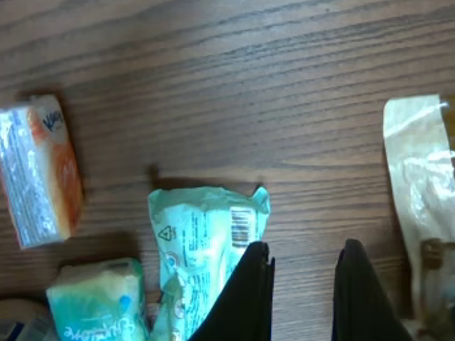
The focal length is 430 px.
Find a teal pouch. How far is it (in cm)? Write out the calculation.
Location: (95, 292)
Endpoints: (50, 309), (144, 303)
Apparent size = √((144 - 50)² + (309 - 303)²) = 94 px
Physical size ≈ 5.4 cm
Depth = focal length × physical size / apparent size = 430 × 5.4 / 94 = 24.7 cm
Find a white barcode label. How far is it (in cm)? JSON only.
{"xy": [244, 218], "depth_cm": 27.4}
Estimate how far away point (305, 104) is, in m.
0.29
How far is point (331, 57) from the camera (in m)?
0.29
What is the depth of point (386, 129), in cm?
30.5
